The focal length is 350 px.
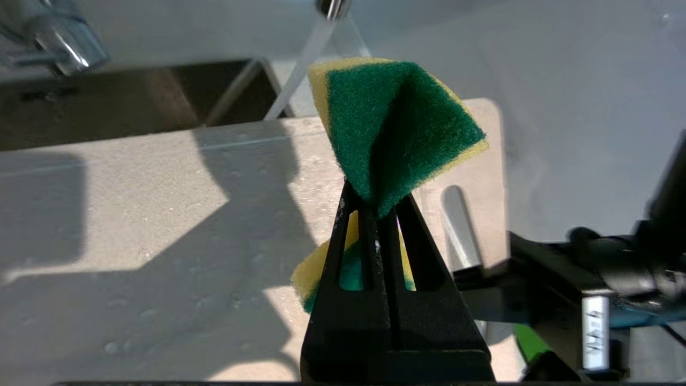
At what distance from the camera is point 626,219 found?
0.377m

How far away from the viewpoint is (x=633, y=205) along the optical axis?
14.54 inches

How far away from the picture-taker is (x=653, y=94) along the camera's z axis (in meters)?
0.330
